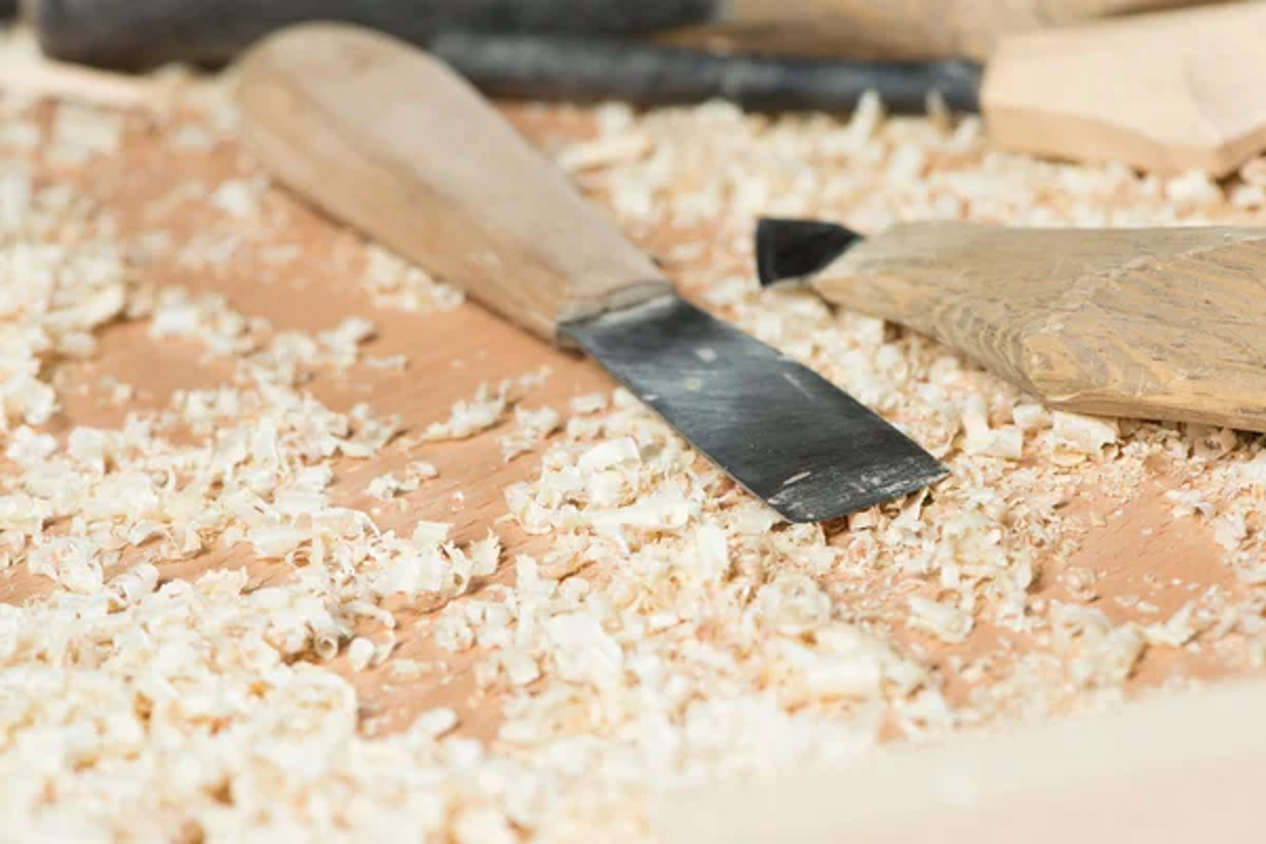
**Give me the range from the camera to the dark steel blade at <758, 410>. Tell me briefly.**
I'd estimate 383 mm.

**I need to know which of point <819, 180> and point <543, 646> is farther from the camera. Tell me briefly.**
The more distant is point <819, 180>.

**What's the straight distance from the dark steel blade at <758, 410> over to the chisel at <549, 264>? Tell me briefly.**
~62 mm

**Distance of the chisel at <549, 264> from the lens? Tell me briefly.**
About 421 mm.

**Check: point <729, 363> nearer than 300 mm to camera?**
no

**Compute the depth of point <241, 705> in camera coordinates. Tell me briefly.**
It's 337 mm away.

